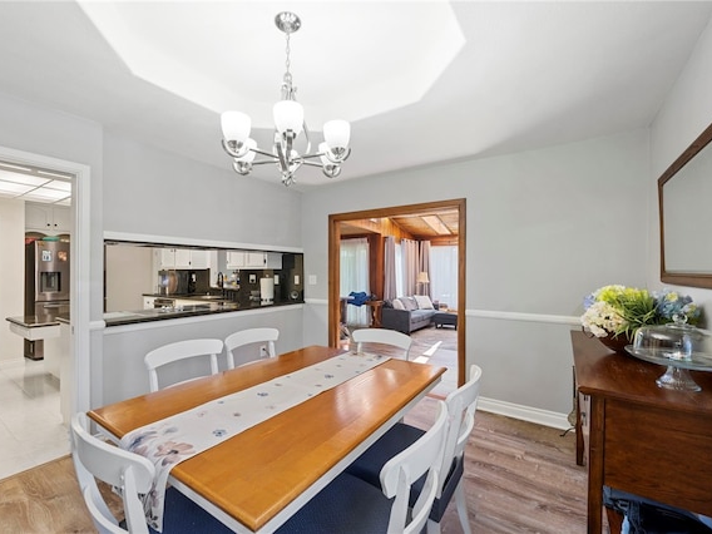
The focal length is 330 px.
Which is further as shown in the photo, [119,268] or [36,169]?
[119,268]

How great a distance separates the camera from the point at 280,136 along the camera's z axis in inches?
59.6

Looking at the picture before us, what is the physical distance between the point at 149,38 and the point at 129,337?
207 centimetres

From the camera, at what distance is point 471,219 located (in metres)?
3.20

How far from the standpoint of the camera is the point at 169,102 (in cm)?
201

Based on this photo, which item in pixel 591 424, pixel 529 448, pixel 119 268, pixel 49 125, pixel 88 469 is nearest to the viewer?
pixel 88 469

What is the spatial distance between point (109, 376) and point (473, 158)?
3.52 meters

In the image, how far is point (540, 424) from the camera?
287cm

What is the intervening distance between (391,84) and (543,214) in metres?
1.74

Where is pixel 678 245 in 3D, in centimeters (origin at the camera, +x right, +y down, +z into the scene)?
(167, -11, 178)

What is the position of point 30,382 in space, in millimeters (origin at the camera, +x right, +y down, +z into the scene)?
(-3670, 1306, 3610)

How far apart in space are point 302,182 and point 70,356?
263 cm

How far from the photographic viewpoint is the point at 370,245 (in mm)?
7997

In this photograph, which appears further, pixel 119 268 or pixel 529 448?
pixel 119 268

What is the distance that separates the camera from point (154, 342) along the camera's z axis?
2708mm

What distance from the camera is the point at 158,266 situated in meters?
4.54

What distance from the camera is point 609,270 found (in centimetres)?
265

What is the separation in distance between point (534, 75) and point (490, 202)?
1420 millimetres

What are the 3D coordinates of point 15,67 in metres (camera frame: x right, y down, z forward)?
(-1.77, -1.04, 1.66)

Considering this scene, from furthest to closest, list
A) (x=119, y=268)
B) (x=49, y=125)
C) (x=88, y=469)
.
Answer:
(x=119, y=268) → (x=49, y=125) → (x=88, y=469)

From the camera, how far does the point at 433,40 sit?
1695mm

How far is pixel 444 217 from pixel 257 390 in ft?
21.7

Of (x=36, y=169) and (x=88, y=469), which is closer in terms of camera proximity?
(x=88, y=469)
